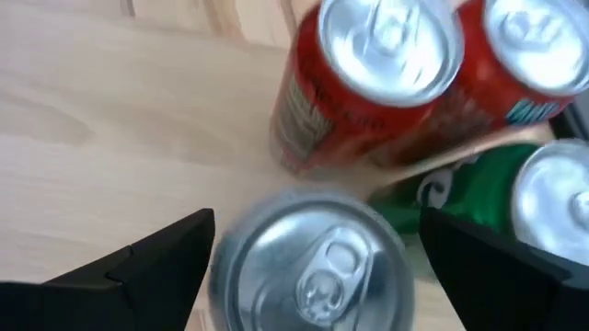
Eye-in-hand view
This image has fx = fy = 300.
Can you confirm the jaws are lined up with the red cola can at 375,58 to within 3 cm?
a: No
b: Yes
a
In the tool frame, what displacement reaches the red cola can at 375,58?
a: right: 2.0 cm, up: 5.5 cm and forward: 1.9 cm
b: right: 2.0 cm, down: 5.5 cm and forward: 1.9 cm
a
